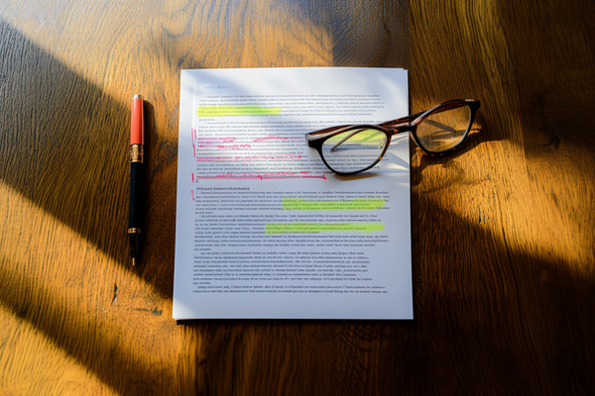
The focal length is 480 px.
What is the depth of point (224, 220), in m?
0.421
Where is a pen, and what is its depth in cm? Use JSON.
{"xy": [136, 174], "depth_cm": 41.8}
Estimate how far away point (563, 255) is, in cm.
40.9
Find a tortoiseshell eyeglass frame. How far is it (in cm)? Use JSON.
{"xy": [395, 129], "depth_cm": 41.8}
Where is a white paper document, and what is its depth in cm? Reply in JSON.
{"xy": [290, 198], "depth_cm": 42.1}
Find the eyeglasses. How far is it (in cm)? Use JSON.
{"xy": [377, 137], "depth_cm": 42.4}
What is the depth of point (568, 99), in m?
0.429
